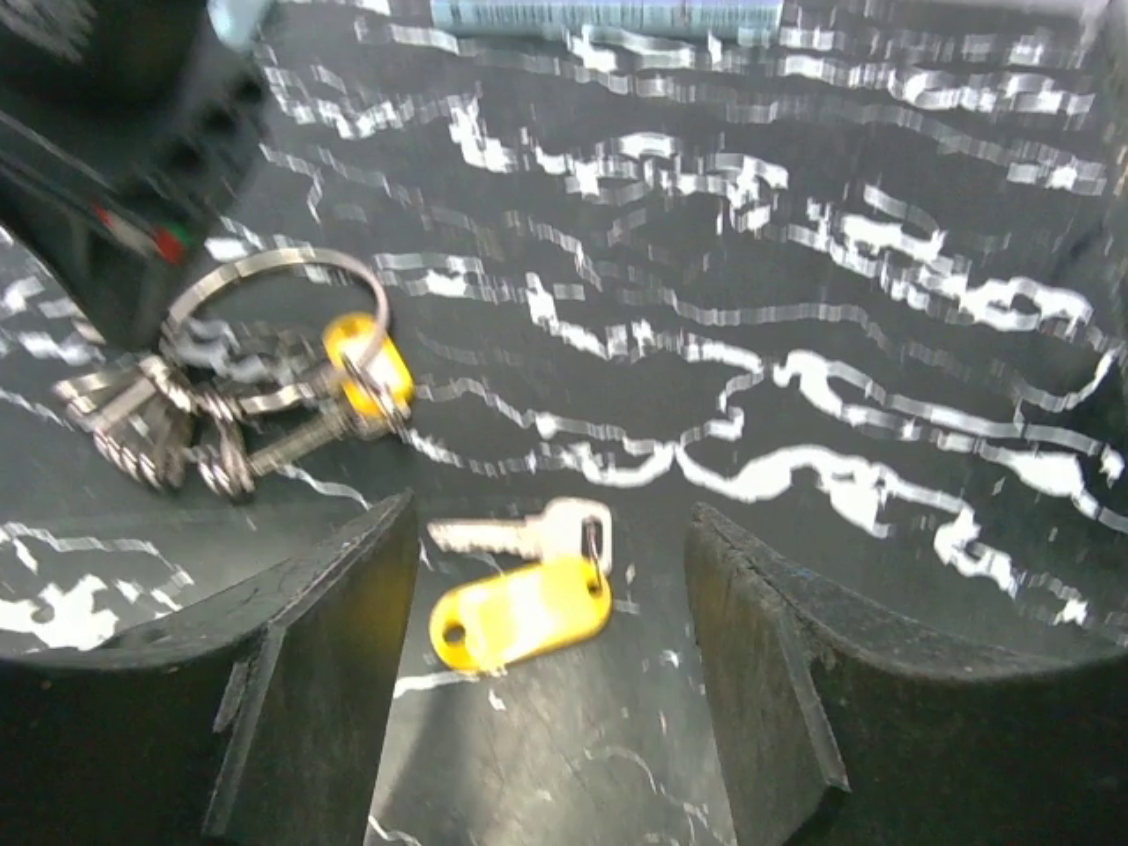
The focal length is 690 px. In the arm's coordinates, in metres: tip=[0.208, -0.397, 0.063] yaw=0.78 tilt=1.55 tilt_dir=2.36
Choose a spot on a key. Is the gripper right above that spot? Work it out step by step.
Key: pixel (573, 527)
Spot straight below the gripper: (546, 601)
Gap right in the image ≈ 0.007 m
Gap up in the image ≈ 0.024 m
Image right, in the arm's axes = (cos(yaw), sin(yaw)) = (cos(0.78), sin(0.78)) = (0.711, 0.703)
Image up, in the arm's axes = (-sin(yaw), cos(yaw)) = (-0.703, 0.711)
Move = gap right · image right + gap up · image up = 0.007 · (0.711, 0.703) + 0.024 · (-0.703, 0.711) = (-0.012, 0.022) m
Goal = tip + move = (0.208, -0.397) + (-0.012, 0.022) = (0.196, -0.375) m
Length of the move = √((-0.012)² + 0.022²) = 0.025 m
Lined up (within 0.02 m)? 0.025 ≥ 0.02, so no
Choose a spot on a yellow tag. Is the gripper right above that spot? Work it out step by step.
Yellow tag: pixel (496, 621)
Spot straight below the gripper: (546, 601)
Gap right in the image ≈ -0.013 m
Gap up in the image ≈ -0.005 m
Image right, in the arm's axes = (cos(yaw), sin(yaw)) = (cos(0.78), sin(0.78)) = (0.711, 0.703)
Image up, in the arm's axes = (-sin(yaw), cos(yaw)) = (-0.703, 0.711)
Move = gap right · image right + gap up · image up = -0.013 · (0.711, 0.703) + (-0.005) · (-0.703, 0.711) = (-0.006, -0.013) m
Goal = tip + move = (0.208, -0.397) + (-0.006, -0.013) = (0.202, -0.410) m
Length of the move = √((-0.006)² + (-0.013)²) = 0.014 m
Lined up (within 0.02 m)? 0.014 < 0.02, so yes
